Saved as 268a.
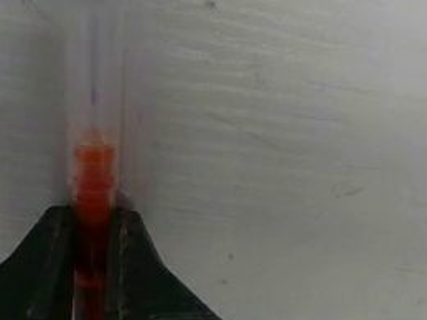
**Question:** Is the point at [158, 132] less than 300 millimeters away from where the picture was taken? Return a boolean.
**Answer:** True

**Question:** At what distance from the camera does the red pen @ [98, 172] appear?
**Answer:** 140 millimeters.

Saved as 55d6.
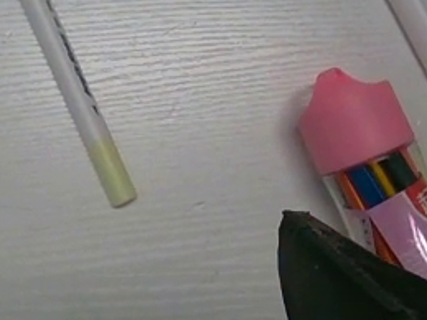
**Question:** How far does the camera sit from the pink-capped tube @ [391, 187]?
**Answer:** 275 millimeters.

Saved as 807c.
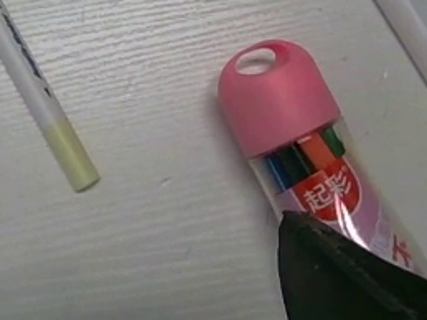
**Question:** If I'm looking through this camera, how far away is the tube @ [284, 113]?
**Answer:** 259 millimeters.

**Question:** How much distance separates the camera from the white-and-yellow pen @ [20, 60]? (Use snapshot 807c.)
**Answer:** 274 millimeters.

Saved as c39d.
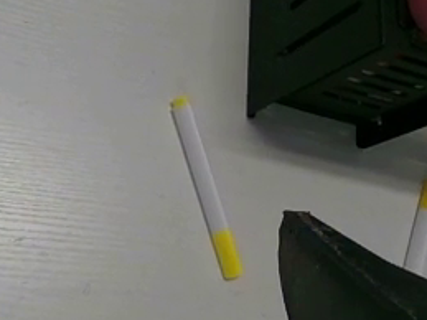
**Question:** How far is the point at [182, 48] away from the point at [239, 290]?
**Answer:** 168 millimeters.

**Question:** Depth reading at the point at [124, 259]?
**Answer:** 389 millimeters.

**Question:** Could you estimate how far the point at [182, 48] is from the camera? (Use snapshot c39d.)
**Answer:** 450 millimeters.

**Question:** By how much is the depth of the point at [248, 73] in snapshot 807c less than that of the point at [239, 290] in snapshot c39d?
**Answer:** 161 millimeters.

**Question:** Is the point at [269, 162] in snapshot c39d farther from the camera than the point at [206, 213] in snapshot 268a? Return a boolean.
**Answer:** True

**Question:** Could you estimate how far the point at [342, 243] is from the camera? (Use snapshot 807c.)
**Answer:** 122 millimeters.

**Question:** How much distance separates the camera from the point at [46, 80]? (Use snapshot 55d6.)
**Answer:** 296 millimeters.

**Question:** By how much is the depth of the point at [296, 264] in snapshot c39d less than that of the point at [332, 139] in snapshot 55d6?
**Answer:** 138 millimeters.

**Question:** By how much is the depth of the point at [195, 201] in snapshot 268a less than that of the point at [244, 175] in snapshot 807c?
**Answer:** 146 millimeters.

